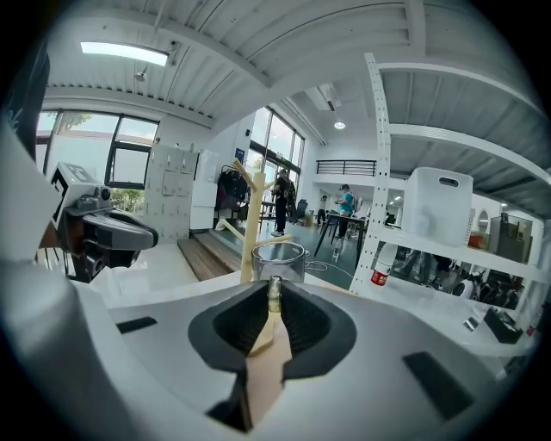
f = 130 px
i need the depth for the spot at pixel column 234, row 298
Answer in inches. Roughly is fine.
3 in
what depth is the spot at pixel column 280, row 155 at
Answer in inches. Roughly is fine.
183 in
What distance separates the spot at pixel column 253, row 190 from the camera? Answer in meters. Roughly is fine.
0.21 m
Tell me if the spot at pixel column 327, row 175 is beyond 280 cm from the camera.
Yep
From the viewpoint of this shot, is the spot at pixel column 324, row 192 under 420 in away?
Yep
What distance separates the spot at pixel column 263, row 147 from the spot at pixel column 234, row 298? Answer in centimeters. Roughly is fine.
466 cm
